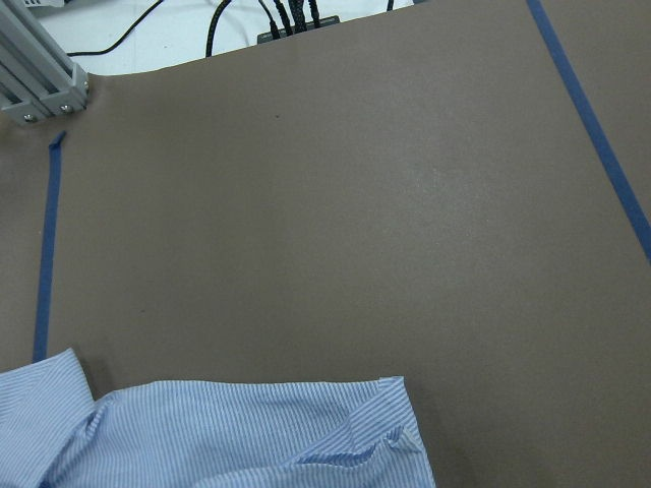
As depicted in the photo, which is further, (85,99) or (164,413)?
(85,99)

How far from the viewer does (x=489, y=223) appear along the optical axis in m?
0.30

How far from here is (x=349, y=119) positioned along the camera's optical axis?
0.35m

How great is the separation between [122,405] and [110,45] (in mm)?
474

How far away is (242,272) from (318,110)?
0.14 meters

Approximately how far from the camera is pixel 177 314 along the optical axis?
1.029 feet

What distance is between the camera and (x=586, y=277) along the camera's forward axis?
0.28 metres

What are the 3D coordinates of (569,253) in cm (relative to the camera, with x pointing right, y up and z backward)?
(14.9, -0.7, -29.0)

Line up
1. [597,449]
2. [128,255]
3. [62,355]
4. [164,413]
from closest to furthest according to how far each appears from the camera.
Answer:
[597,449] < [164,413] < [62,355] < [128,255]

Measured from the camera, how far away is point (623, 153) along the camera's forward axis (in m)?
0.31

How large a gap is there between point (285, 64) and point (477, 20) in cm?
15.7

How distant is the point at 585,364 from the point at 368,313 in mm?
125

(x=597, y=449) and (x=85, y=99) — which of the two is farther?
(x=85, y=99)

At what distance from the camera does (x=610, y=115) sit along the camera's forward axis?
1.058ft

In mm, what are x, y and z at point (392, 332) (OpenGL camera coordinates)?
(40, -55, -287)

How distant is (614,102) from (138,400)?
0.37 metres

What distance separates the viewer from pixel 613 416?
9.90 inches

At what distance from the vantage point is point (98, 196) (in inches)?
14.24

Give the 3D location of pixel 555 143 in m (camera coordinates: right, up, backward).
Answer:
(0.156, 0.067, -0.320)

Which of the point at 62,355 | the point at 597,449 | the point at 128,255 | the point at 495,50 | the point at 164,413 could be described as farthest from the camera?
the point at 495,50

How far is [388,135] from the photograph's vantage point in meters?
0.34

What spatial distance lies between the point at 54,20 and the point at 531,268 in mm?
663

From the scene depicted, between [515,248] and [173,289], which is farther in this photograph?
[173,289]
